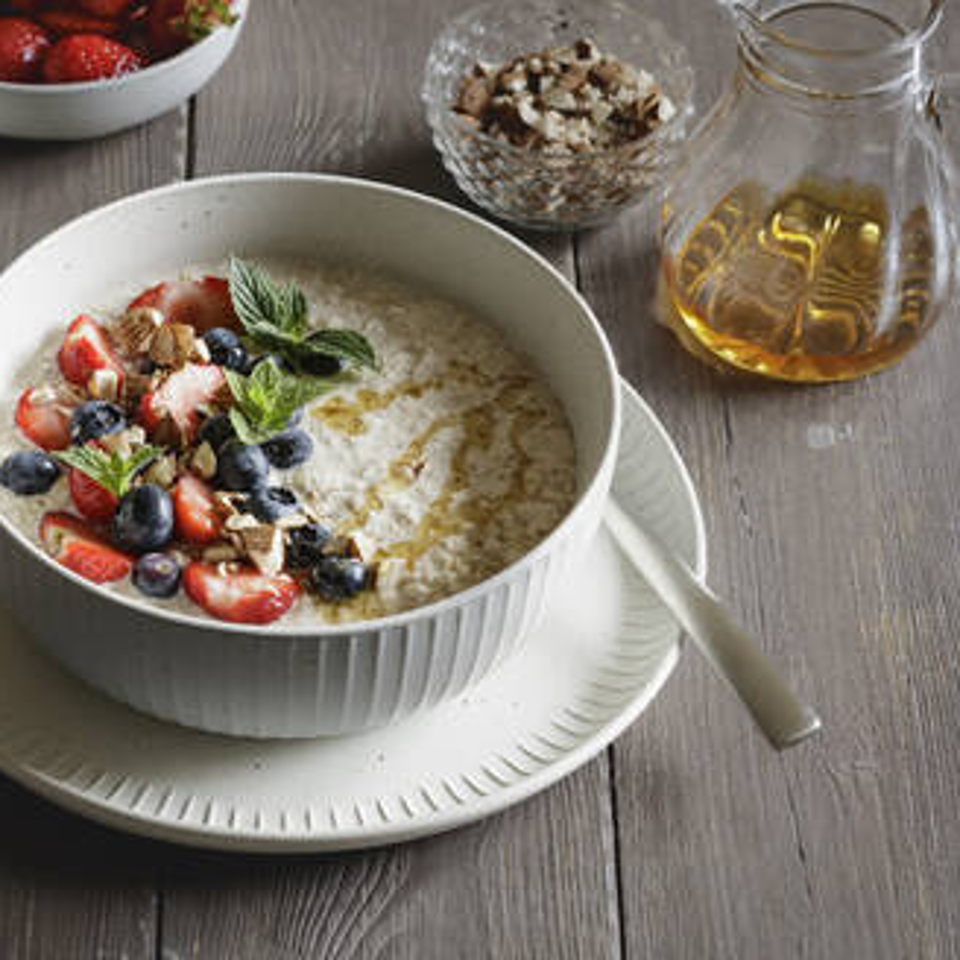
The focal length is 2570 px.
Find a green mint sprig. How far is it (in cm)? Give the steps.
Position in the image: (288, 320)
Edges: (229, 282), (376, 367)
Span in pixels = √((376 − 229)² + (367 − 282)²) = 170 px
Real span ≈ 4.3 cm
Distance = focal length × real span / span in pixels = 2570 × 4.3 / 170 = 65.0 cm
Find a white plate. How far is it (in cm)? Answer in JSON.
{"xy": [264, 774], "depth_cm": 60.0}
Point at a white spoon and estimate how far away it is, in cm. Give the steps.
Position in the image: (715, 633)
Edges: (607, 507), (803, 739)
Span in pixels = √((803 − 607)² + (739 − 507)²) = 304 px
Real span ≈ 7.2 cm
Distance = focal length × real span / span in pixels = 2570 × 7.2 / 304 = 60.9 cm
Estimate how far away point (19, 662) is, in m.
0.618
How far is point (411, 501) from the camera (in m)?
0.620
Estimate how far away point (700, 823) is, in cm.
62.4
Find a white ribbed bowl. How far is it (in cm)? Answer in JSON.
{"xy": [279, 654], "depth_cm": 56.4}
